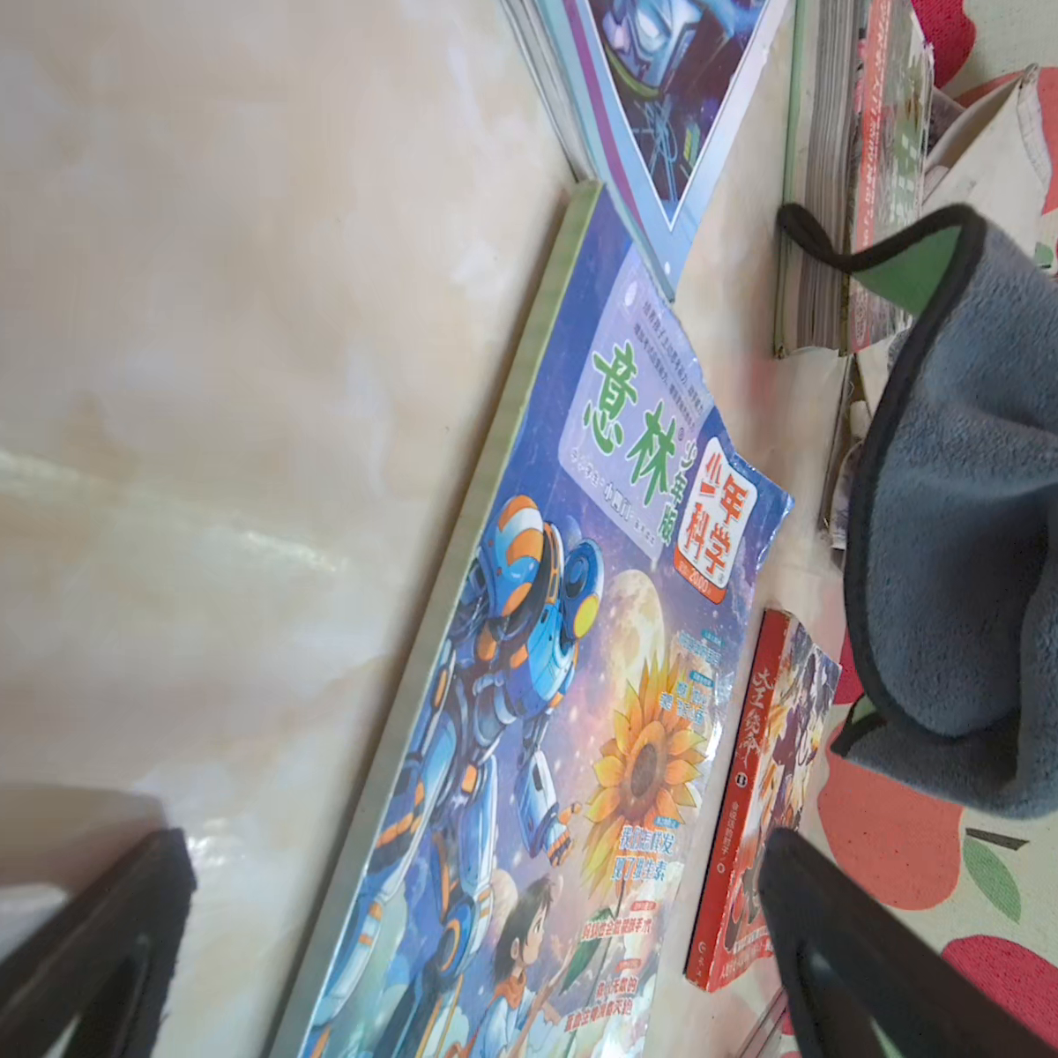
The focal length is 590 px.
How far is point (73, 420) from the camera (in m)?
0.079
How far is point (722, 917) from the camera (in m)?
0.325
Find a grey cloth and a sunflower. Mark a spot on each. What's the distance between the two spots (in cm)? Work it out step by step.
Grey cloth: at (1034, 494), depth ≈ 20.7 cm
Sunflower: at (652, 755), depth ≈ 22.6 cm
Difference across the image ≈ 15.9 cm
Depth difference = 22.6 - 20.7 = 1.9 cm
Straight-line distance = sqrt(difference across the image^2 + depth difference^2) = sqrt(15.9^2 + 1.9^2) = 16.0 cm
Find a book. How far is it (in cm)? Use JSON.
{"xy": [793, 674], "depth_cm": 37.8}
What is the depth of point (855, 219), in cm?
28.9
